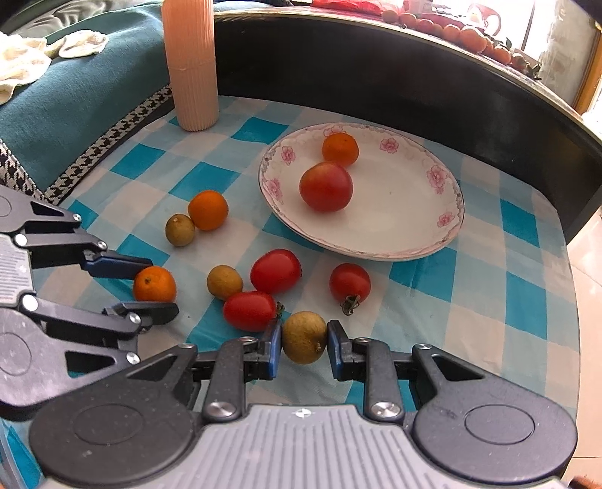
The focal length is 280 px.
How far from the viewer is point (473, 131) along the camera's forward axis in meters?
0.276

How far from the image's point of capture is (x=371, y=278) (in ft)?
0.699

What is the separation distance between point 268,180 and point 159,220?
10.9 centimetres

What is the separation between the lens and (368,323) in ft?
0.630

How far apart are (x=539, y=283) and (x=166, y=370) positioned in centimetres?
31.4

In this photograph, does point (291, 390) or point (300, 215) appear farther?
point (300, 215)

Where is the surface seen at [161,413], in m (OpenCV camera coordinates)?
(-0.031, 0.033, 0.050)

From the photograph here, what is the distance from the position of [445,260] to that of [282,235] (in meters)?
0.144

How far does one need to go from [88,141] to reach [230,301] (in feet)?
0.932

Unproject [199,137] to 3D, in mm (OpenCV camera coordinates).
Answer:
(-130, -159, 317)

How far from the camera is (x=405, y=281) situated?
0.695ft

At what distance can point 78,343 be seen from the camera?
0.326ft

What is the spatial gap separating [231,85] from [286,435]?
0.464 meters

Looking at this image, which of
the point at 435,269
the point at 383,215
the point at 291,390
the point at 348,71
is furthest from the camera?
the point at 348,71

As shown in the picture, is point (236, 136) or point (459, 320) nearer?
point (459, 320)

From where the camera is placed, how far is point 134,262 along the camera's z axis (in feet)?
0.554

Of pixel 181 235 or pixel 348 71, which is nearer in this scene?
pixel 181 235

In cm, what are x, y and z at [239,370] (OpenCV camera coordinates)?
(-1.8, 3.2, 7.6)

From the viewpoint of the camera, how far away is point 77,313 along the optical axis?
0.327 ft

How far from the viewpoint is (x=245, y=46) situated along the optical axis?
30.4 centimetres

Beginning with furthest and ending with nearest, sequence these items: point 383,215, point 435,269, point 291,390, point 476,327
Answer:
point 383,215 → point 435,269 → point 476,327 → point 291,390

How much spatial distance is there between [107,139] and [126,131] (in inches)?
1.39

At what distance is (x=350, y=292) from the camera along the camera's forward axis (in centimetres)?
18.6
